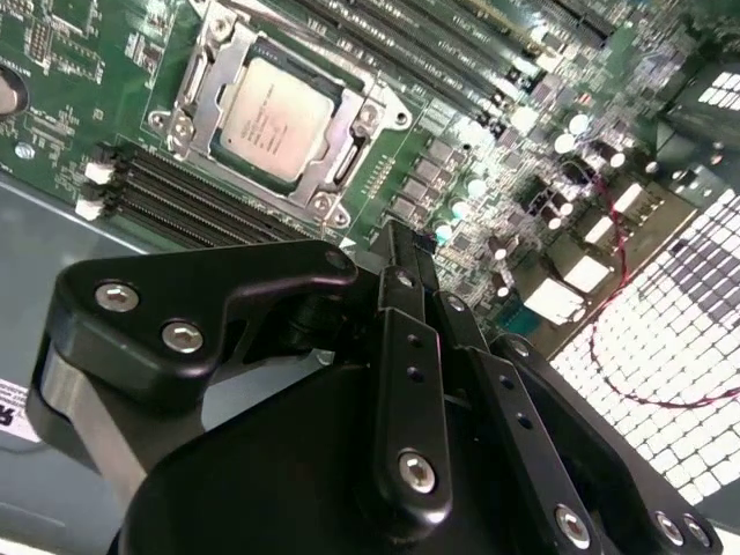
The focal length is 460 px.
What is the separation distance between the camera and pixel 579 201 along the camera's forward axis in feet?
0.705

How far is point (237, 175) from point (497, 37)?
0.126 m

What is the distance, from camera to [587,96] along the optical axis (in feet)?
0.635

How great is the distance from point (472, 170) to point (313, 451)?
0.171 m

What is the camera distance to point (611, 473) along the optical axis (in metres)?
0.089

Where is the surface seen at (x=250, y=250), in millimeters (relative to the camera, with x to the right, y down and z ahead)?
(-26, -5, 99)

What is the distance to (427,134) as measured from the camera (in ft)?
0.669

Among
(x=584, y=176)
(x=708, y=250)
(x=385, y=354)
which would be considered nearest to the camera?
(x=385, y=354)

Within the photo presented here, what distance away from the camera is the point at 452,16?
0.179m

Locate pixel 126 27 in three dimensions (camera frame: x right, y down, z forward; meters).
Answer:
(-0.100, -0.103, 0.188)

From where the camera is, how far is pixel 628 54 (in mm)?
185

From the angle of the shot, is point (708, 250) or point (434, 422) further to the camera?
point (708, 250)

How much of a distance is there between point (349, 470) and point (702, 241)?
173mm

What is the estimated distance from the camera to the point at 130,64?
19.5 cm

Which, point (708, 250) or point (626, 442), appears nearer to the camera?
point (626, 442)

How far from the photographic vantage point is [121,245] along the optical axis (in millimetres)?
229

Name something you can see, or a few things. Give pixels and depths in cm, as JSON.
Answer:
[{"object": "cpu cover", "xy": [199, 84], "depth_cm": 19.2}]
